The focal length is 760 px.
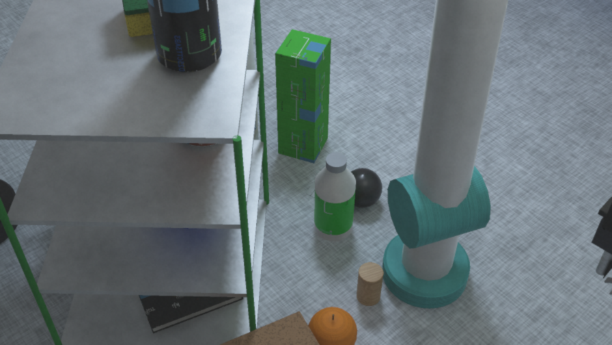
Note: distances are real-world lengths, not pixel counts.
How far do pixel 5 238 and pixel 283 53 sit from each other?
20.11 inches

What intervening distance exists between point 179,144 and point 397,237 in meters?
0.38

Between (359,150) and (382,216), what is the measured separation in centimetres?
15.4

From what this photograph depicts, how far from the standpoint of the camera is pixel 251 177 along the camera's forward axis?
106.6cm

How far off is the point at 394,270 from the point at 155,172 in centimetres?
38.6

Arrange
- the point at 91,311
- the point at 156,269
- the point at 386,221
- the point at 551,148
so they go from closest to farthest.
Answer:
the point at 156,269 → the point at 91,311 → the point at 386,221 → the point at 551,148

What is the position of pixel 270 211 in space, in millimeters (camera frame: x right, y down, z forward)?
(-57, 62, 1206)

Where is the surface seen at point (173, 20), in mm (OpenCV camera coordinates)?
(-133, -153, 759)

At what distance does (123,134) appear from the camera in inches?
29.32

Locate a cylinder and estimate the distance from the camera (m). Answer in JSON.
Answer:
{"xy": [369, 283], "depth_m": 1.042}

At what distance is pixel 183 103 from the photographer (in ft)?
2.55

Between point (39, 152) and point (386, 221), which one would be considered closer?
point (39, 152)

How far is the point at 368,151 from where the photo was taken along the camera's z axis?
4.271 feet

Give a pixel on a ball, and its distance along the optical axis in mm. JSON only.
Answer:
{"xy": [367, 187], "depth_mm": 1168}

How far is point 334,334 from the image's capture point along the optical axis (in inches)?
38.69

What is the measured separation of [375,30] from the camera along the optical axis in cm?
155.0

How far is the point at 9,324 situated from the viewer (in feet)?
3.47

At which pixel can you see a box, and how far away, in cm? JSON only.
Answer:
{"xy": [302, 94], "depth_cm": 118.2}

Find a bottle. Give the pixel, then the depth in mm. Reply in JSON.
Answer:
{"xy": [334, 199], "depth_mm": 1095}

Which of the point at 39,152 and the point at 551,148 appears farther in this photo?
the point at 551,148

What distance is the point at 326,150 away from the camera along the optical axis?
51.33 inches
